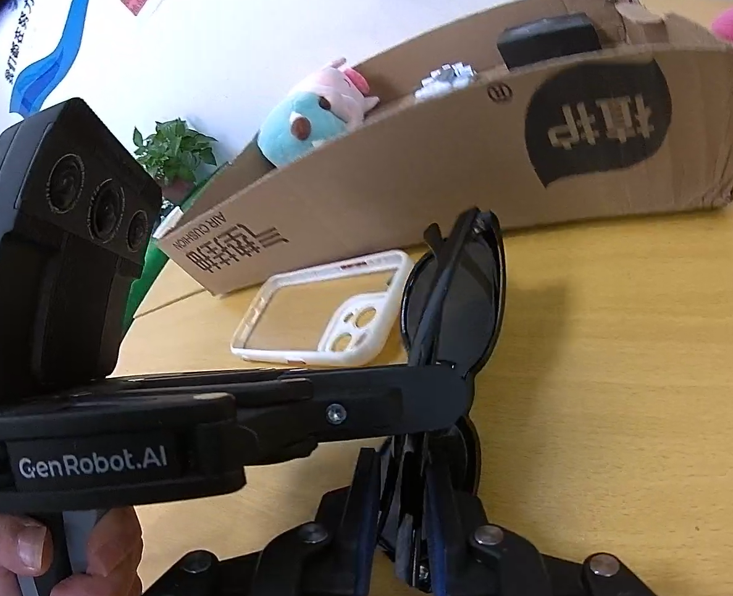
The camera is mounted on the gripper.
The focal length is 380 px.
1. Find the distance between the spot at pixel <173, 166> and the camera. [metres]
It's about 1.180 m away.
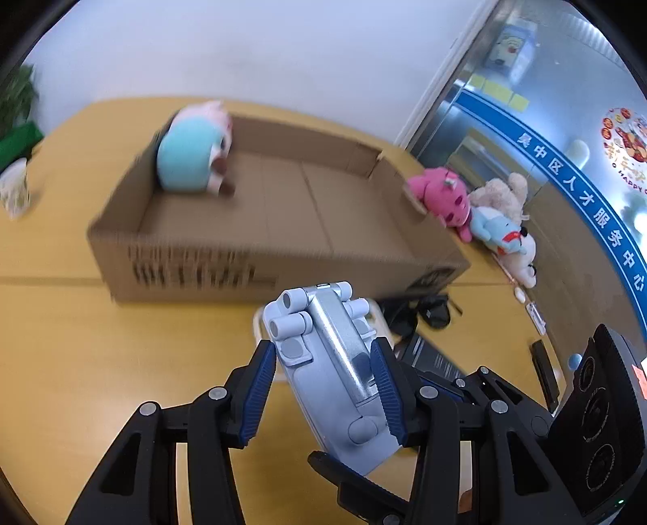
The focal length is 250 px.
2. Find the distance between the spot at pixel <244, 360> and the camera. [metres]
It's about 0.214 m away.
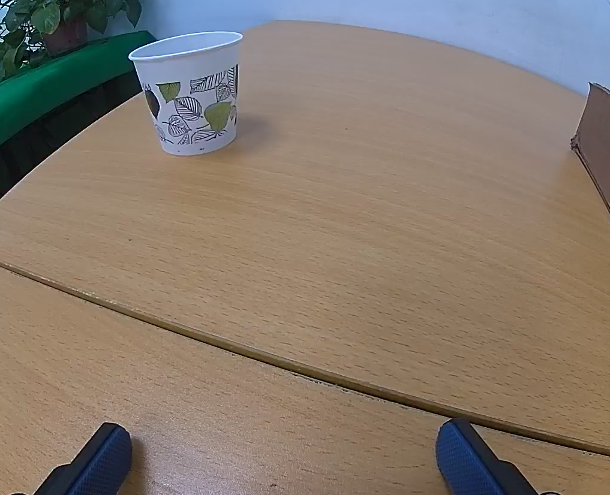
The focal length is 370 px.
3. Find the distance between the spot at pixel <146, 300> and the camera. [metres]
It's about 0.150 m away.
